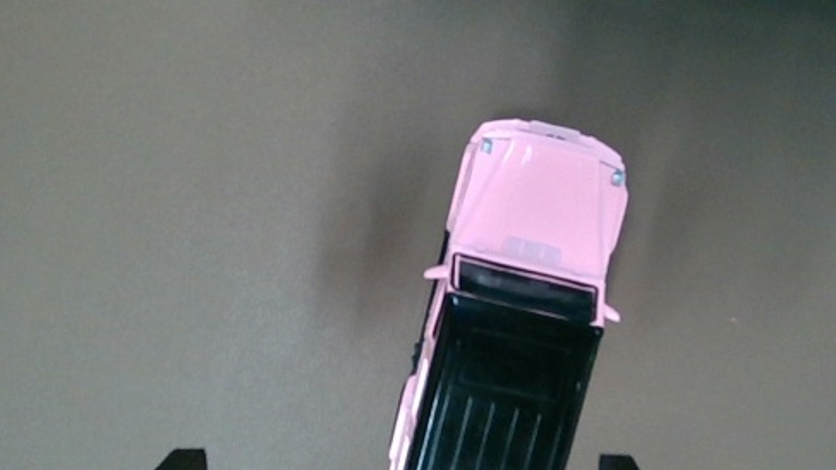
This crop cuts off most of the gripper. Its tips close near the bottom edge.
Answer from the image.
What is the Euclidean distance from the gripper fingertips to the pink jeep toy? Roughly is fine. Answer in a sentence. Answer: Distance is 5 centimetres.
